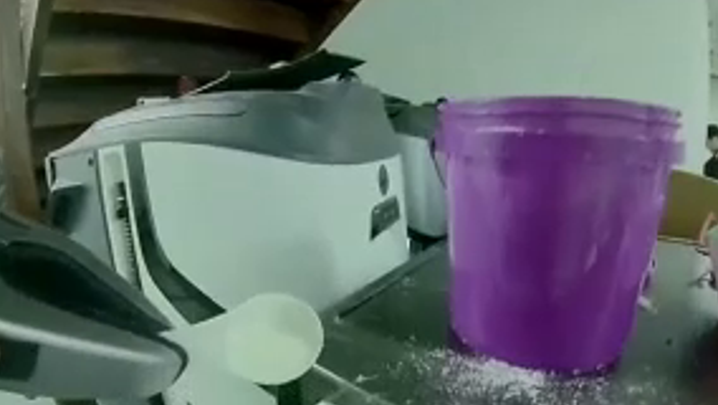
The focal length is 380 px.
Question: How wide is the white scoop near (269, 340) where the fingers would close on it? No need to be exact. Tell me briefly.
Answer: Close to 2 inches.

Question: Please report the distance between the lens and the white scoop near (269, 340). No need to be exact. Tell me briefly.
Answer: That's 7 inches.

